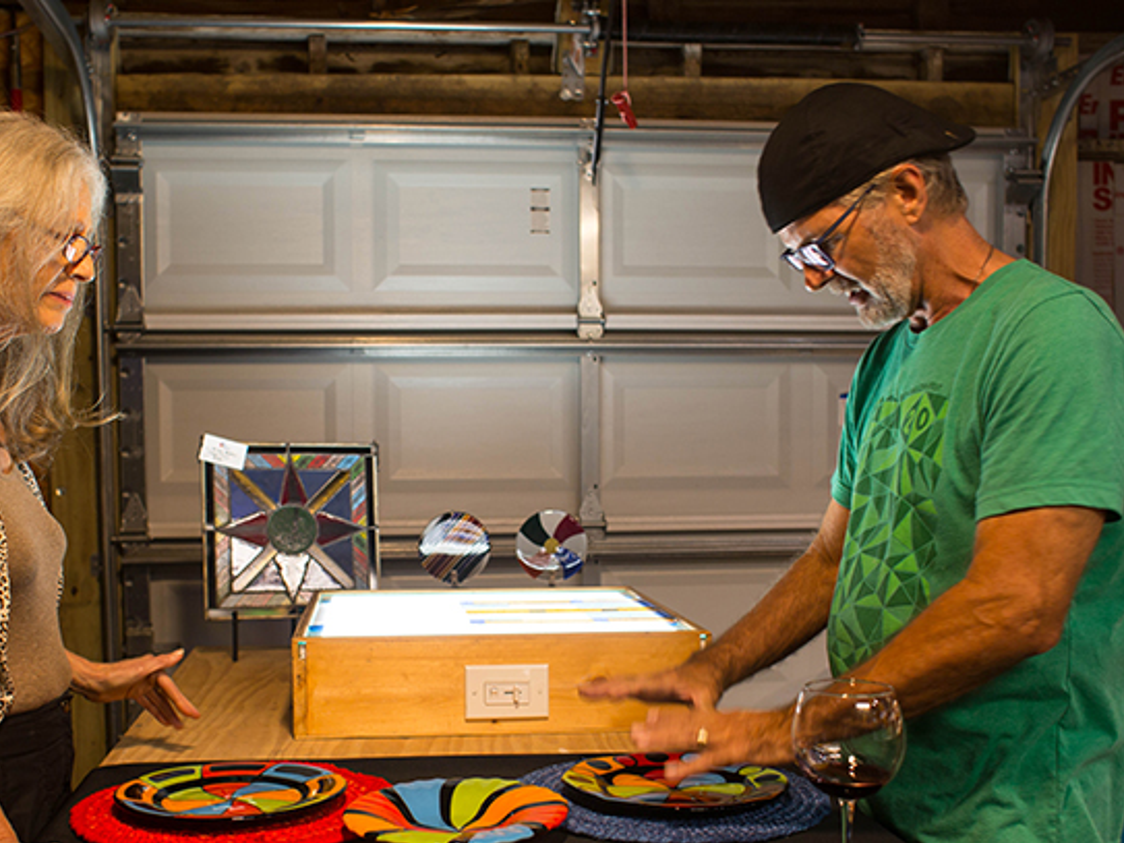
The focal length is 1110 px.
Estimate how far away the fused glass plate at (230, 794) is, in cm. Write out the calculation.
Edge pixels: (117, 790), (346, 790)
Real size ≈ 27.2 cm
Size in pixels = 346 - 117 = 229 px
Depth = focal length * real size / size in pixels = 1110 * 27.2 / 229 = 131.8 cm
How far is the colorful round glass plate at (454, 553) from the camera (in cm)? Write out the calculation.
Edge pixels: (454, 510), (454, 586)
Real size ≈ 16.5 cm
Size in pixels = 586 - 510 = 76 px
Depth = focal length * real size / size in pixels = 1110 * 16.5 / 76 = 241.0 cm
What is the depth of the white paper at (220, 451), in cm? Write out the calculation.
Edge pixels: (200, 446), (246, 458)
Real size ≈ 10.0 cm
Size in pixels = sqrt((246 - 200)^2 + (458 - 446)^2) = 48 px
Depth = focal length * real size / size in pixels = 1110 * 10.0 / 48 = 231.2 cm
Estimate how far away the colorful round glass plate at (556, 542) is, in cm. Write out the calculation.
Edge pixels: (551, 509), (551, 584)
Real size ≈ 16.6 cm
Size in pixels = 584 - 509 = 75 px
Depth = focal length * real size / size in pixels = 1110 * 16.6 / 75 = 245.7 cm
